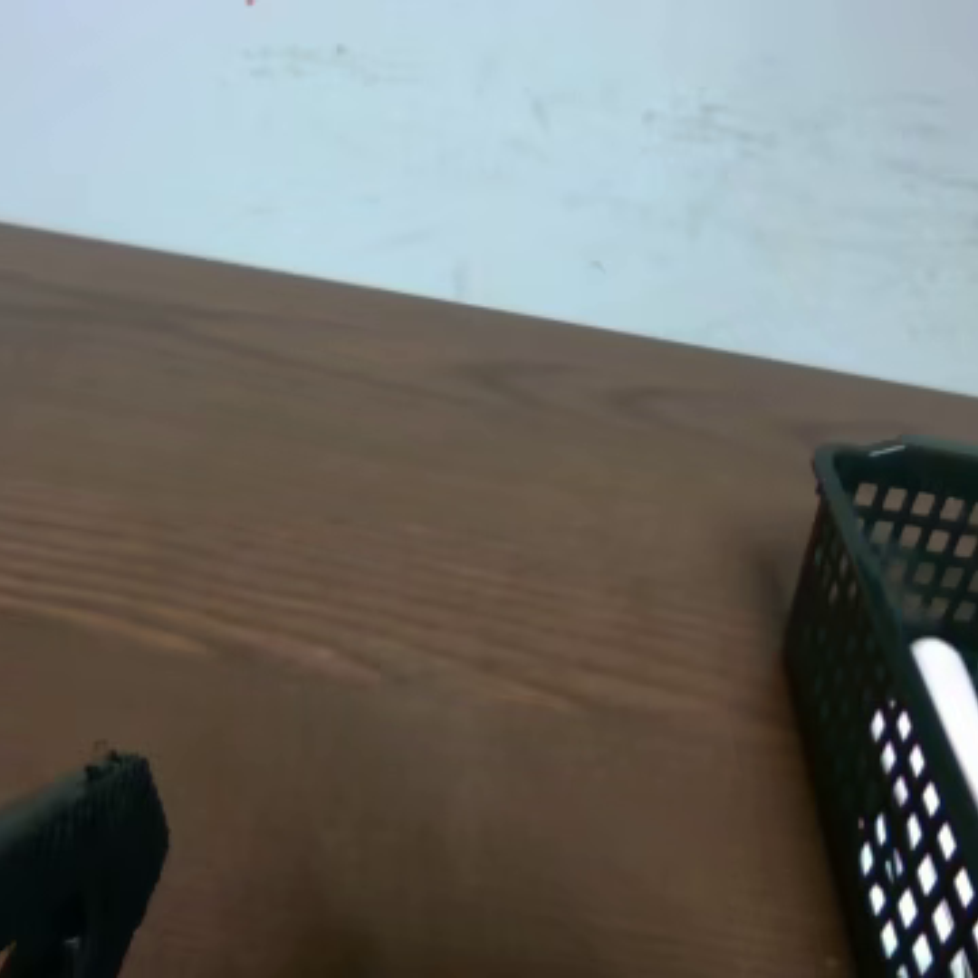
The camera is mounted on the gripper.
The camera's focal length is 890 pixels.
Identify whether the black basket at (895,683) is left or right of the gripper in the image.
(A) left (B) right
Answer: B
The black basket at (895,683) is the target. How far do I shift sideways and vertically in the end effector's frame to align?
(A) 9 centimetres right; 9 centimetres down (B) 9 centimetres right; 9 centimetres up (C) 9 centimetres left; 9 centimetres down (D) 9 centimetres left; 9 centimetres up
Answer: A
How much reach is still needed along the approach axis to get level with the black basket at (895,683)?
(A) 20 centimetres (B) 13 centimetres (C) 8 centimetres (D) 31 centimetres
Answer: B
